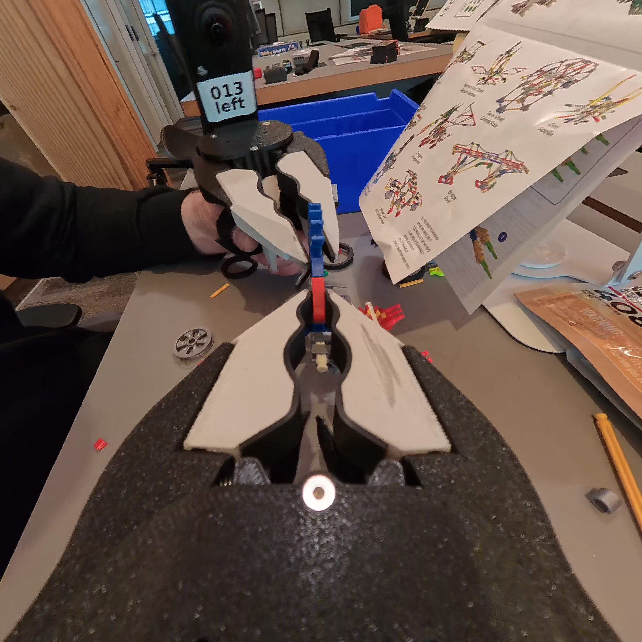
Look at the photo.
If I'm looking through this camera, how far away is point (438, 290)?
[A] 50.1 cm [B] 27.5 cm [C] 8.3 cm [D] 15.2 cm
Answer:
[B] 27.5 cm
Would you say point (168, 188) sits under 14 cm away from the camera?
[A] No [B] Yes
Answer:
[A] No
How far away does point (575, 544) sit from the point where this was shot?
[A] 134.9 cm [B] 63.5 cm [C] 14.1 cm [D] 29.9 cm
Answer:
[C] 14.1 cm
How far from the camera would you say point (269, 280) is?
[A] 32.1 cm [B] 139.7 cm [C] 15.4 cm [D] 66.9 cm
Answer:
[A] 32.1 cm
Please estimate how far point (438, 290) lies from point (501, 459).
[A] 40.6 cm [B] 23.7 cm [C] 13.8 cm [D] 69.8 cm
Answer:
[B] 23.7 cm
In this picture, how far from the camera is point (222, 167)?
[A] 36.6 cm [B] 19.0 cm
Answer:
[B] 19.0 cm
Pick the nearer of point (501, 459) and point (270, 106).
[A] point (270, 106) [B] point (501, 459)
Answer:
[B] point (501, 459)
